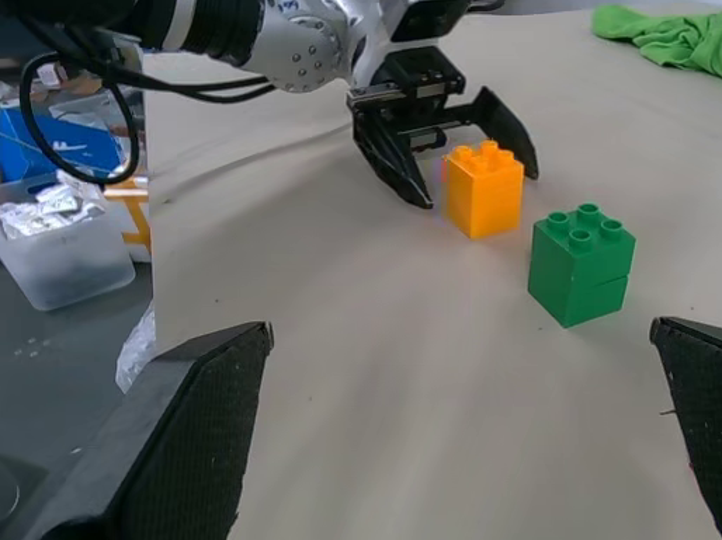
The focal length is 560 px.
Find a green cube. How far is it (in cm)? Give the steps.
Position in the image: (582, 251)
Opposite edges: (532, 260), (630, 270)
Apparent size = sqrt((630 - 532)**2 + (270 - 260)**2) = 99 px
Physical size ~ 4.2 cm
Distance = focal length * physical size / apparent size = 560 * 4.2 / 99 = 23.8 cm
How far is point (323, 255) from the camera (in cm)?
29.2
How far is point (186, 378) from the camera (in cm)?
7.3
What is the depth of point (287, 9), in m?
0.34
